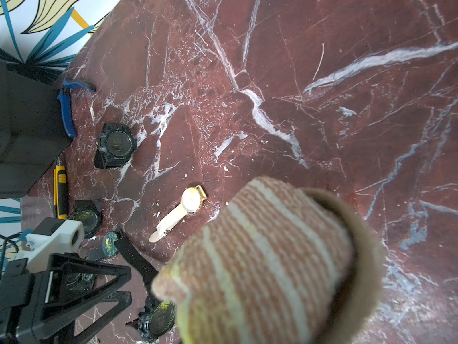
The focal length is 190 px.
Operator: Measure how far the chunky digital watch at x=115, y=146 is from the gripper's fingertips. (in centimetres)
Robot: 29.0 cm
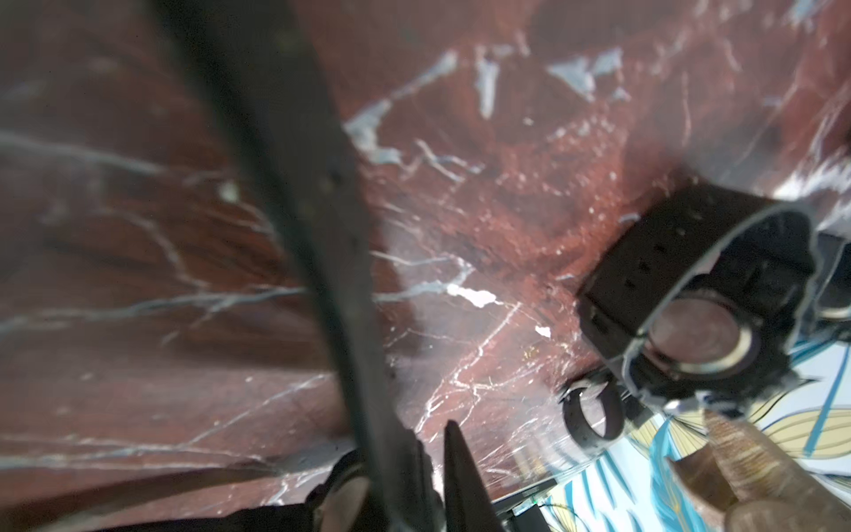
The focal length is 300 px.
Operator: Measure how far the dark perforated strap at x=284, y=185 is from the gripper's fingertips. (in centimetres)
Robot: 8.1 cm
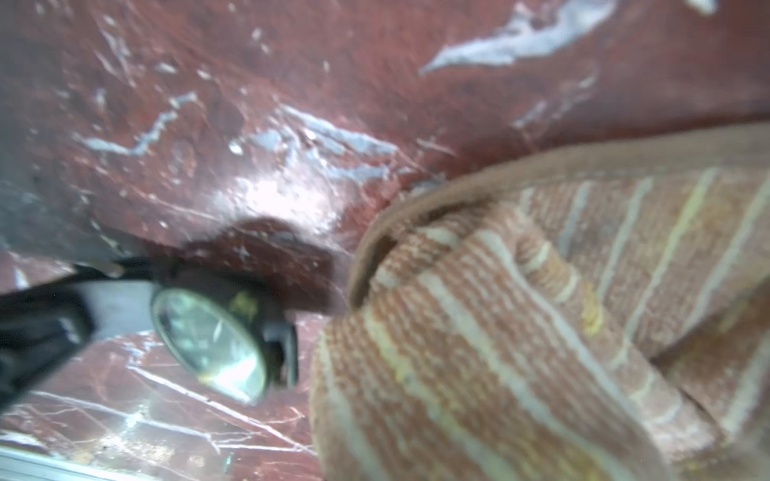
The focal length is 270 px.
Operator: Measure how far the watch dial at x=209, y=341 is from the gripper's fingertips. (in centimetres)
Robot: 5.8 cm
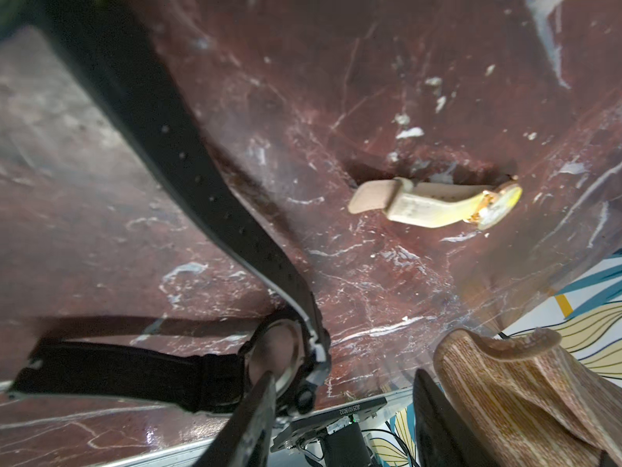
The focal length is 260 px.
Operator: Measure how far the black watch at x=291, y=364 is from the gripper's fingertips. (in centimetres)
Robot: 3.8 cm
